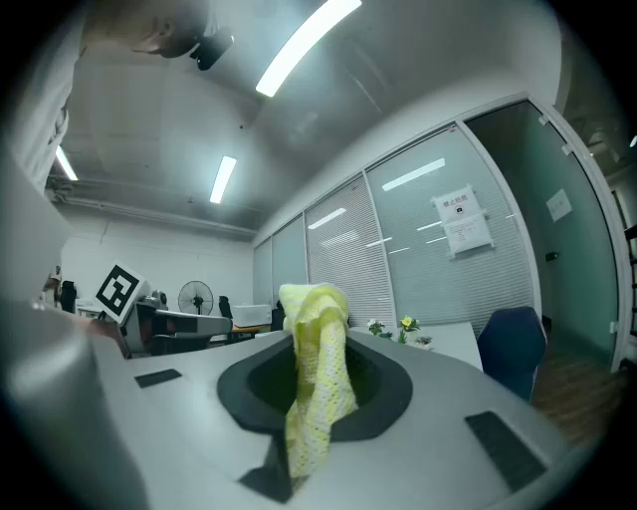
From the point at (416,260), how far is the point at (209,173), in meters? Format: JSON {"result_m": 3.67}
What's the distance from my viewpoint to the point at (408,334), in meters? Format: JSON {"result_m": 0.78}
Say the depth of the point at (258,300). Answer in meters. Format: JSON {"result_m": 3.41}
